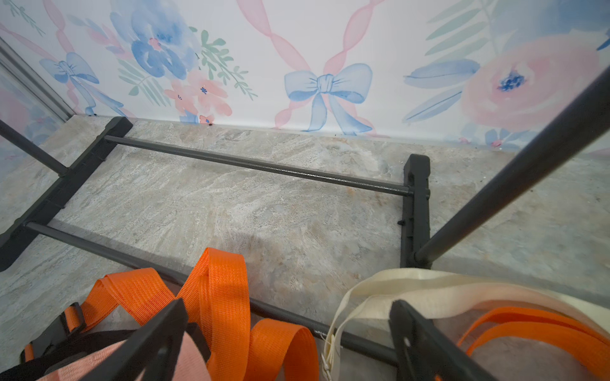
Any idea how far the surface at (79, 199) is from the surface at (414, 312)?
A. 261 mm
B. 2056 mm
C. 1033 mm
D. 519 mm
D.

How far away does the surface at (280, 283) sit from the point where this was shot?
A. 137 mm
B. 269 mm
B.

Need the closer of the surface at (112, 286) and the surface at (427, 114) to the camera.
A. the surface at (427, 114)
B. the surface at (112, 286)
B.

how far away is the surface at (321, 191) from the camera in this shot
A. 338 mm
B. 1336 mm
C. 2658 mm
D. 672 mm
A.

What is the depth value of the surface at (236, 126)?
A. 210 mm
B. 458 mm
B.

Which is the closer of the two, the surface at (79, 199) or the surface at (414, 312)?
A. the surface at (79, 199)
B. the surface at (414, 312)
B.

How far apart, point to point, are the surface at (236, 126) and the surface at (112, 286)?
A. 203 mm
B. 327 mm
C. 79 mm
D. 127 mm
B.

What's the length of the vector from the surface at (427, 114) to the surface at (321, 191)?
A. 519 mm
B. 139 mm
C. 215 mm
D. 334 mm
C.

